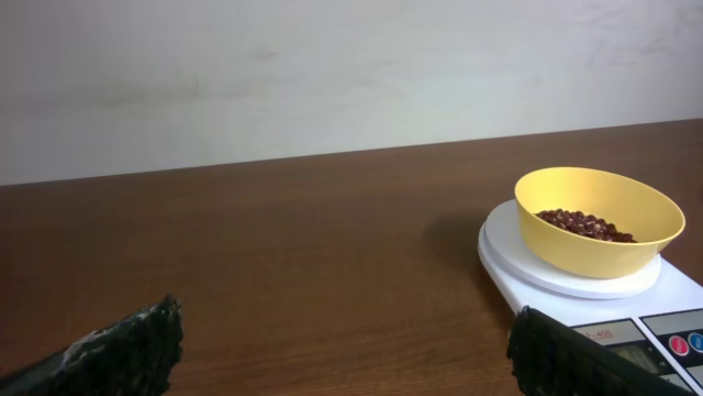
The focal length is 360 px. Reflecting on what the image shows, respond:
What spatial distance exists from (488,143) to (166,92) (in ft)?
1.766

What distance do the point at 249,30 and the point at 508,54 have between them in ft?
1.340

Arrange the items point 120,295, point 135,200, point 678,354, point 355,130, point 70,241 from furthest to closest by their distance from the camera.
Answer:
point 355,130
point 135,200
point 70,241
point 120,295
point 678,354

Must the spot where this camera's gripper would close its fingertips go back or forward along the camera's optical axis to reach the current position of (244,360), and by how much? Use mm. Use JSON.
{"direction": "forward", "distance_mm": 186}

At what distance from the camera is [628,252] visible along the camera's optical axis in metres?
0.250

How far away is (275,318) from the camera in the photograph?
0.315 metres

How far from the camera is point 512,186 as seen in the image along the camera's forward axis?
0.494 meters

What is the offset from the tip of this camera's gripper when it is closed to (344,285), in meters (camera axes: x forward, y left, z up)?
(0.251, 0.007, -0.050)

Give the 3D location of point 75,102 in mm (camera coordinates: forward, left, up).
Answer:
(540, 424, 146)

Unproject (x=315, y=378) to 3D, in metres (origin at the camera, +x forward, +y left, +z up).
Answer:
(0.264, 0.027, -0.134)

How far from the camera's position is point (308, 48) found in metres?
0.541

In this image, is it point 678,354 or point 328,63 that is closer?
point 678,354

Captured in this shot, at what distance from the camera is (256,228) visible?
1.444 ft

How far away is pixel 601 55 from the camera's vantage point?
1.949ft

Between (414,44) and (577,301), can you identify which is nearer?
(577,301)

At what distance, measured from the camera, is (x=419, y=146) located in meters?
0.632

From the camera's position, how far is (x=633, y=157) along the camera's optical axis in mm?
550

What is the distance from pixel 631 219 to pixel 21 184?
33.49 inches

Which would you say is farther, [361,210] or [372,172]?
[372,172]

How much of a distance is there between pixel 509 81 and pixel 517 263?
0.405 m

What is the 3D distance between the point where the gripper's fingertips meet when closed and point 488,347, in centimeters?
22.8

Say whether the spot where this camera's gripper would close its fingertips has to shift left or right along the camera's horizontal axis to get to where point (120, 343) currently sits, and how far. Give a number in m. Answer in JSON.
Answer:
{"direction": "left", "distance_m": 0.045}

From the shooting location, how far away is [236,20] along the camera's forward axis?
0.512 meters

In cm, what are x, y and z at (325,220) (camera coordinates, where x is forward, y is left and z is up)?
(44.6, 3.3, -2.7)

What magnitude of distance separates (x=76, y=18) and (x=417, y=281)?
0.571 metres

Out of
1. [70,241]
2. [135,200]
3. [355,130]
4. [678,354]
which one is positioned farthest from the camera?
[355,130]

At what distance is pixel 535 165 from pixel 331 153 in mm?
331
